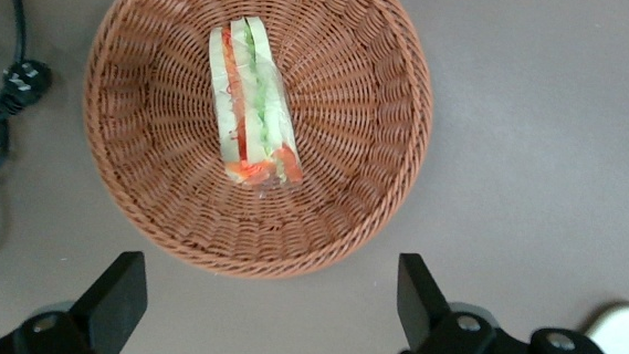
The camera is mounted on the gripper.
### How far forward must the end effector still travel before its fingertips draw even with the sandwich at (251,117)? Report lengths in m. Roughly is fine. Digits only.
0.15

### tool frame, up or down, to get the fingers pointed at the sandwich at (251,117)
up

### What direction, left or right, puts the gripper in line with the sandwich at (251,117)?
left

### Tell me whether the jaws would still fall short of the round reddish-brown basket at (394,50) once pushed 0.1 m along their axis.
yes

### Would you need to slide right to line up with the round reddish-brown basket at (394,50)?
yes

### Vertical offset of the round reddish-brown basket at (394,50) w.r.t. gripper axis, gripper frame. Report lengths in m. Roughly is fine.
up 0.08

